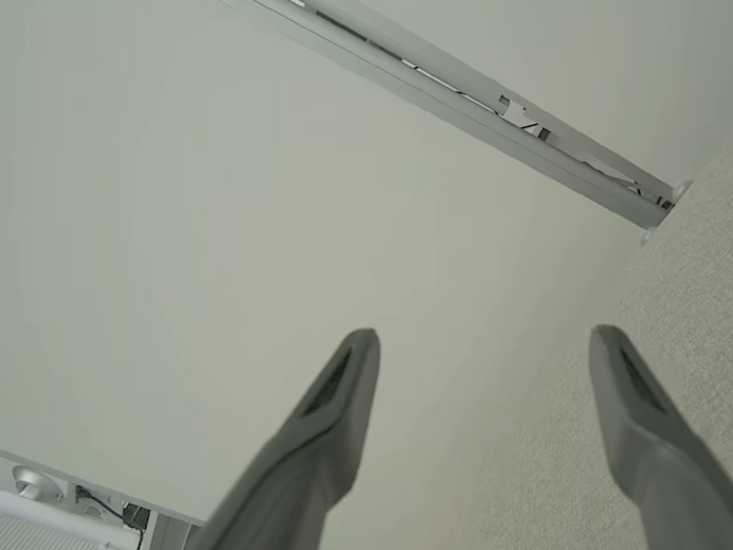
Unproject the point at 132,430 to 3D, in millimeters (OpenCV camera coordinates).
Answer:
(-409, 277, 1049)

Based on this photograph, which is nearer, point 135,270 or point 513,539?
point 513,539

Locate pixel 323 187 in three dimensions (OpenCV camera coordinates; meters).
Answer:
(-0.056, -0.119, 0.729)

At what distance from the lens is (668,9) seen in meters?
0.518

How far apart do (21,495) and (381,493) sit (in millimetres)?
936

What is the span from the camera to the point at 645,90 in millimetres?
569

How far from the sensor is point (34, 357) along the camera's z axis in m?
0.992

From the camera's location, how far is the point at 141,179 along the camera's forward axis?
2.547ft

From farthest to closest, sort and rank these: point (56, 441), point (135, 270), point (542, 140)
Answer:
point (56, 441), point (135, 270), point (542, 140)

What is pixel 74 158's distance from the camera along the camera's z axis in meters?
0.777

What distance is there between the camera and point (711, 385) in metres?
0.236

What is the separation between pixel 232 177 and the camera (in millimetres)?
747

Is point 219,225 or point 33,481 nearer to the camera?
point 219,225

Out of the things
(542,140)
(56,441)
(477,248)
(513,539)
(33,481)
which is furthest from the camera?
(33,481)

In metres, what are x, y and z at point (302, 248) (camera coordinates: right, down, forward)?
(-0.088, -0.038, 0.785)

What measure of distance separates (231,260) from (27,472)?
955 millimetres

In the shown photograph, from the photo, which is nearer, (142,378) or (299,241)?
(299,241)

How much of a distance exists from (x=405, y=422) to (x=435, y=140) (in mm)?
496

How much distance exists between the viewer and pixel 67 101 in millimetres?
735

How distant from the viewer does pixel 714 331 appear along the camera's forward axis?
24.9cm

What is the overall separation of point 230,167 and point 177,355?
13.97 inches

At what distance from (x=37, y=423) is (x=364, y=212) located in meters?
0.763

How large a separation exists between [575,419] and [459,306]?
1.376ft
